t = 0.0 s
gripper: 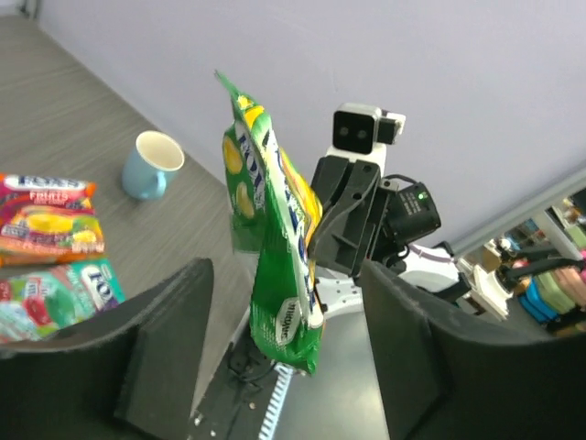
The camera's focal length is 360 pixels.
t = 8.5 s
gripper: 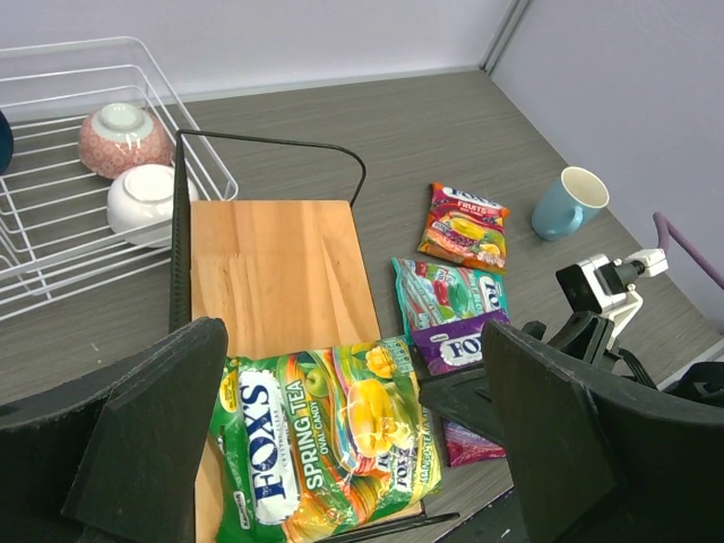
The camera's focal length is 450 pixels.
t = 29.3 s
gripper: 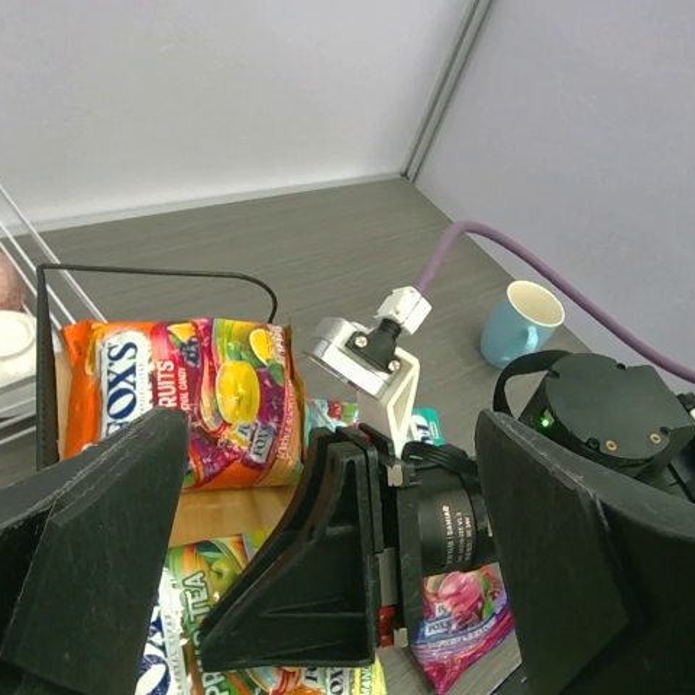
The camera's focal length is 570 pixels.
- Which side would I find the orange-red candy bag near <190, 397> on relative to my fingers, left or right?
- Left
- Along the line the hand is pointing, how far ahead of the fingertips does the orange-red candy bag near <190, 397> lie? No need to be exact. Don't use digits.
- Thirteen centimetres
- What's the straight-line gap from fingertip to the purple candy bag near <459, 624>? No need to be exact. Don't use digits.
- Forty-two centimetres
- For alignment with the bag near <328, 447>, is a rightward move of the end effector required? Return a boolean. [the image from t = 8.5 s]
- False
